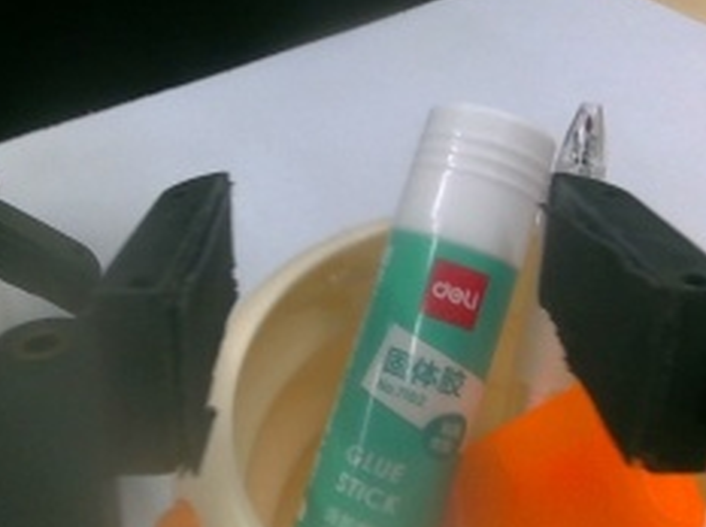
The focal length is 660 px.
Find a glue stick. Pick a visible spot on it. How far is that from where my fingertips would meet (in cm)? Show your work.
Where the fingertips would meet: at (384, 219), depth ≈ 11.2 cm
Glue stick: at (407, 401), depth ≈ 10.9 cm
Ahead = object depth - fingertip depth = 10.9 - 11.2 = -0.3 cm
Right of the fingertips ≈ 0.4 cm
Down from the fingertips ≈ 3.0 cm
Total distance = √(ahead² + right² + down²) = √((-0.3)² + 0.4² + 3.0²) = 3.0 cm
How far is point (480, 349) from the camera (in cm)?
11.4
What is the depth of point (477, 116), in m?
0.121
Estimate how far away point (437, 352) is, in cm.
11.1
